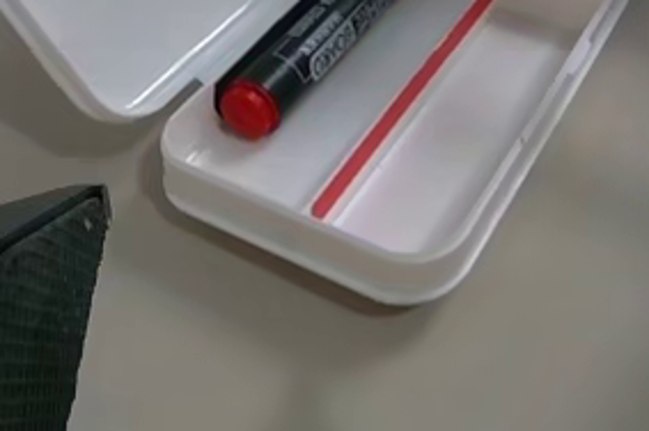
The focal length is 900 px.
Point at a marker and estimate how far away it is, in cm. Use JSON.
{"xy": [340, 17], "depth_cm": 26.6}
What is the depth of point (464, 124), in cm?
26.2
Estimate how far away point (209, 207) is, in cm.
22.5
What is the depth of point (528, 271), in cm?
22.6
